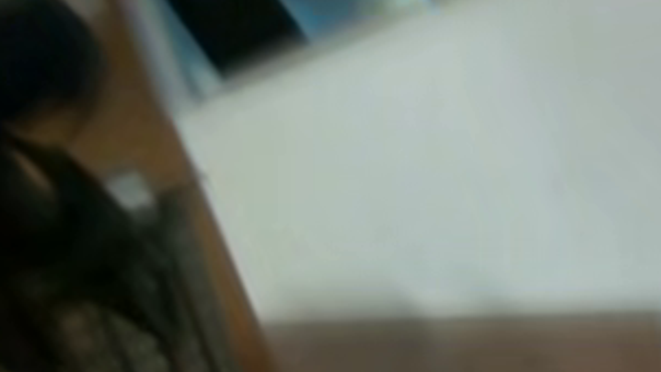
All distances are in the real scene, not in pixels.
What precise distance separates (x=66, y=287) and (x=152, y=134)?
30.36 inches

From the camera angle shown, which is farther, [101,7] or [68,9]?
[101,7]

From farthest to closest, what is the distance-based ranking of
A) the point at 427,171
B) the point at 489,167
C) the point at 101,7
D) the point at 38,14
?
the point at 101,7 > the point at 427,171 > the point at 489,167 > the point at 38,14

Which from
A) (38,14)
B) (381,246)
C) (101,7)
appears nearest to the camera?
(38,14)

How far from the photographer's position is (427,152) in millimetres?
797

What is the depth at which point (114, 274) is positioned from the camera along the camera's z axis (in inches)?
16.72

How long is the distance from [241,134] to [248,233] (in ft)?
0.52

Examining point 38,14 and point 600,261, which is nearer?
point 38,14

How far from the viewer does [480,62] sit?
0.71m

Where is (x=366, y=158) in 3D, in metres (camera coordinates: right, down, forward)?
(0.047, -0.033, 0.870)

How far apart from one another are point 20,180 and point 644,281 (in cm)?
53.8

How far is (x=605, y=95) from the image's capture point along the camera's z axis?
2.045ft

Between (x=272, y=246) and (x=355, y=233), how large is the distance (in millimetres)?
182

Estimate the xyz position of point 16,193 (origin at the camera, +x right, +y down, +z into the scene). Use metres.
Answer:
(-0.162, 0.004, 0.404)

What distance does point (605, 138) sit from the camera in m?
0.64

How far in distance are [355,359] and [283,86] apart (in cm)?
35.6

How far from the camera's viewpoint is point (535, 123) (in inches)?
27.02

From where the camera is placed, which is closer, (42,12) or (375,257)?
(42,12)

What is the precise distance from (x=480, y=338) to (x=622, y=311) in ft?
0.52

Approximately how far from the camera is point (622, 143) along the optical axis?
62.5 centimetres

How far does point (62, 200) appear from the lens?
428mm

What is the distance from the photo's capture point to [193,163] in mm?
1140

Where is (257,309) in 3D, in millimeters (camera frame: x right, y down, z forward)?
(-111, 196, 1156)
